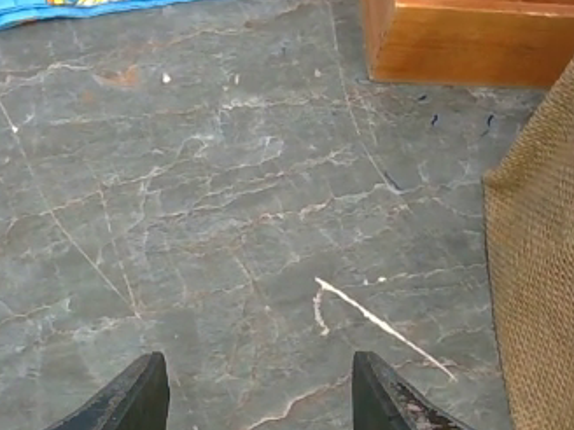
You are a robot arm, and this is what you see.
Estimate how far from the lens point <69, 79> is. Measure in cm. 31.8cm
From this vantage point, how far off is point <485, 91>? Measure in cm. 34.2cm
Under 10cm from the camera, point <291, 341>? nope
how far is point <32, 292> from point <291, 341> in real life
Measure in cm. 10.4cm
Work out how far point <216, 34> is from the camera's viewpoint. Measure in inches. 13.4in
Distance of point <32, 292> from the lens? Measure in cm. 26.5cm
